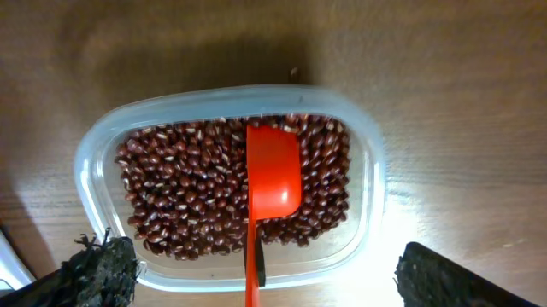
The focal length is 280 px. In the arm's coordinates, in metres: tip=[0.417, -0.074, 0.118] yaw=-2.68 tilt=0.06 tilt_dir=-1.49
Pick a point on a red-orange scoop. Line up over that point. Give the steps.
Red-orange scoop: at (272, 144)
Going straight down, the gripper lands at: (269, 180)
Gap right in the image: about 0.001 m
Gap up in the image: about 0.016 m
Image right, in the arm's axes = (cos(yaw), sin(yaw)) = (cos(-2.68), sin(-2.68)) = (-0.895, -0.445)
Image up, in the arm's axes = (-sin(yaw), cos(yaw)) = (0.445, -0.895)
Move = gap right * image right + gap up * image up = 0.001 * (-0.895, -0.445) + 0.016 * (0.445, -0.895) = (0.006, -0.015) m
Goal = tip + move = (0.417, -0.074) + (0.006, -0.015) = (0.423, -0.089) m
Distance to move = sqrt(0.006^2 + (-0.015)^2) = 0.016 m
Lined up to begin with (within 0.02 m)? 0.016 < 0.02, so yes
